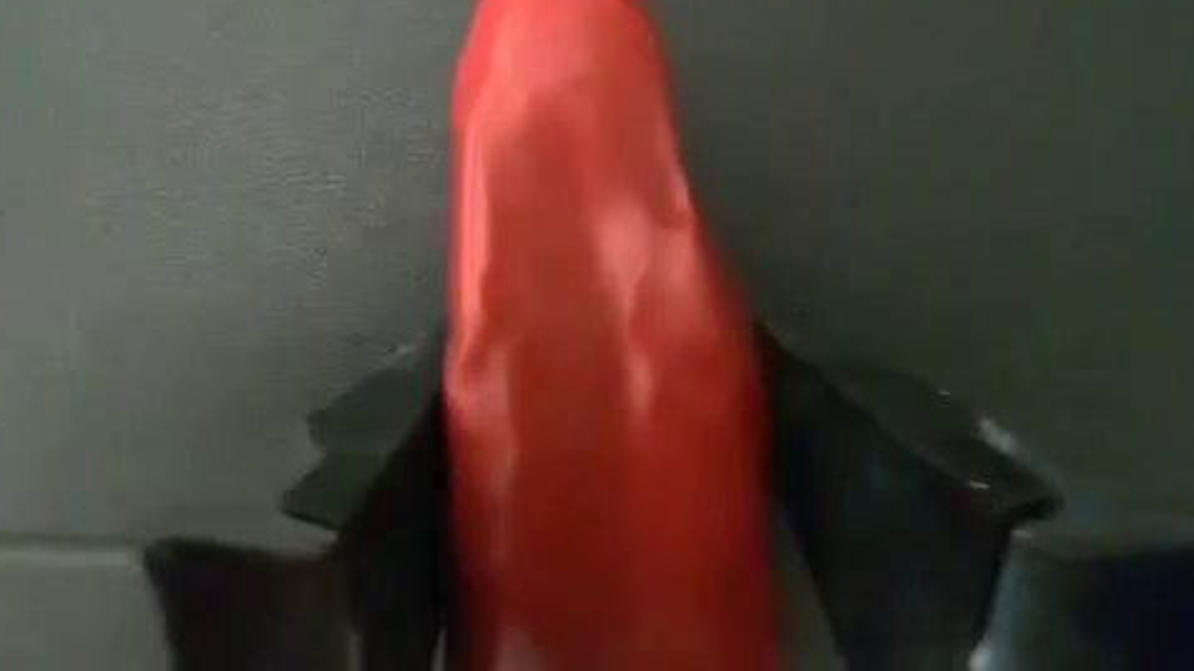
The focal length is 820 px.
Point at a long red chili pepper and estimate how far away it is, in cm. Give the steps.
Position in the image: (604, 385)
Endpoints: (450, 307), (736, 298)
Span in pixels = √((736 - 450)² + (307 - 298)²) = 286 px
True span ≈ 3.0 cm
Depth = focal length × true span / span in pixels = 820 × 3.0 / 286 = 8.6 cm
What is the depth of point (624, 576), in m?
0.079
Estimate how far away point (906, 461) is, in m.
0.069
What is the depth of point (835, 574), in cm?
8.3
